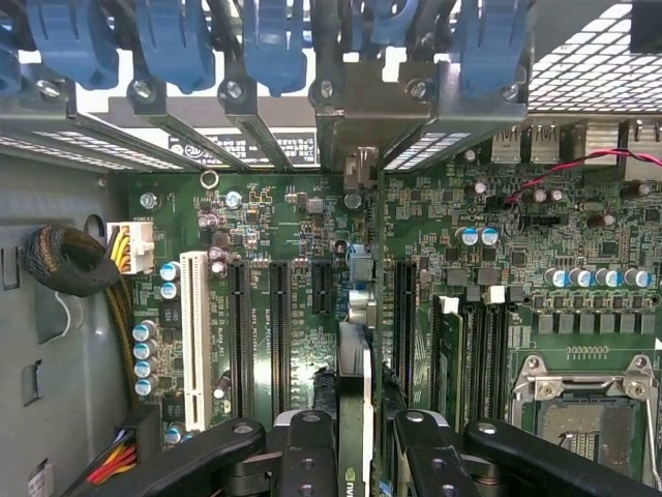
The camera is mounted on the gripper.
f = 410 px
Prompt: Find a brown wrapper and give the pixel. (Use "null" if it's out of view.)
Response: null

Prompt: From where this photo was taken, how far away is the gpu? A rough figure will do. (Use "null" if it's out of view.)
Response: 133mm

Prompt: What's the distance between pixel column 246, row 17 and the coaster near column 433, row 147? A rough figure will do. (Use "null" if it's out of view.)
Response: null

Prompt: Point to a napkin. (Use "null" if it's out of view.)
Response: null

